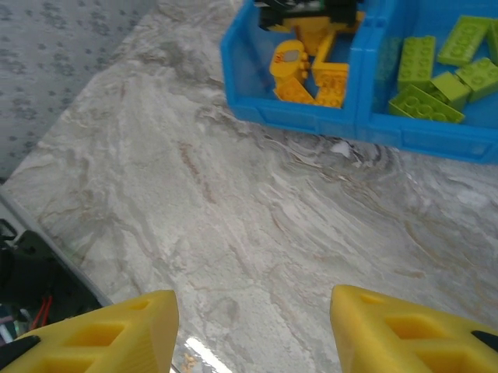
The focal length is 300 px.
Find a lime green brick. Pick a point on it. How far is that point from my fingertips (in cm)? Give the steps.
Where the fingertips would meet: pixel (253, 301), depth: about 9.3 cm
Lime green brick: pixel (419, 50), depth: about 33.9 cm
Ahead = object depth - fingertip depth = 33.9 - 9.3 = 24.6 cm
Right of the fingertips: about 18.9 cm
Down from the fingertips: about -19.0 cm
Straight-line distance = sqrt(ahead^2 + right^2 + down^2) = sqrt(24.6^2 + 18.9^2 + (-19.0)^2) = 36.4 cm
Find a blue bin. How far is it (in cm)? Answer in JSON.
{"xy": [363, 120], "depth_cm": 28.5}
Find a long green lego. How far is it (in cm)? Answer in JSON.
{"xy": [469, 31], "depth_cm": 33.8}
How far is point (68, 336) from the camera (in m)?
0.065
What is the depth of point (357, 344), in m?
0.072
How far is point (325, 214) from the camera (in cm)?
32.0
